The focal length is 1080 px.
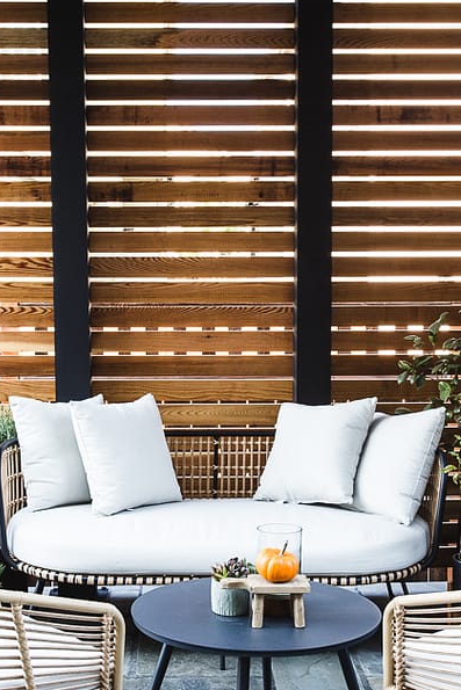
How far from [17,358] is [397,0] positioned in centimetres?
256

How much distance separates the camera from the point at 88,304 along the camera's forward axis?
5185 millimetres

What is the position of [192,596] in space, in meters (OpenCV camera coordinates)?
(-0.13, 0.83, 3.55)

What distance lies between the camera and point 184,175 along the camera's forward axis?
17.3 ft

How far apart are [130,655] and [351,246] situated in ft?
7.43

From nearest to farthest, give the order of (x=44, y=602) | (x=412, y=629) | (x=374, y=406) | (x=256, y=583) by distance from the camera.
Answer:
(x=44, y=602) < (x=256, y=583) < (x=412, y=629) < (x=374, y=406)

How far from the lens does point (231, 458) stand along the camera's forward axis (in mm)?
4927

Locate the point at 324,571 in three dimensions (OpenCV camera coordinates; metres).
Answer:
(0.36, 0.86, 4.08)

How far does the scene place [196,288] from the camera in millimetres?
5336

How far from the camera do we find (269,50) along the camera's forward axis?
206 inches

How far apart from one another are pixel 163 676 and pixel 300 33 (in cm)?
302

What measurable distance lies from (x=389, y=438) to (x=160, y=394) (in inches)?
52.9

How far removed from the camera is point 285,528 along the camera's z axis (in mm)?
3467

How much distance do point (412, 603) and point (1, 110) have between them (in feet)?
11.1

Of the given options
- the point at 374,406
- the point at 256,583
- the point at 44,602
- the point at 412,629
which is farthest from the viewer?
the point at 374,406

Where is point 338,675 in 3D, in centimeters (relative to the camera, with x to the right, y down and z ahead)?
(40, 124, 403)

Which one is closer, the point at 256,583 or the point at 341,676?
the point at 256,583

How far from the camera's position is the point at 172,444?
494 cm

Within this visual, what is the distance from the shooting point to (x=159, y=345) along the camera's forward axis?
5347 mm

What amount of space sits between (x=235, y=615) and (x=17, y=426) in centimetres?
158

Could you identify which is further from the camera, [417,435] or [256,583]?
[417,435]

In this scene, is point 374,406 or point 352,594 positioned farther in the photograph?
point 374,406

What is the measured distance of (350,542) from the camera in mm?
4134
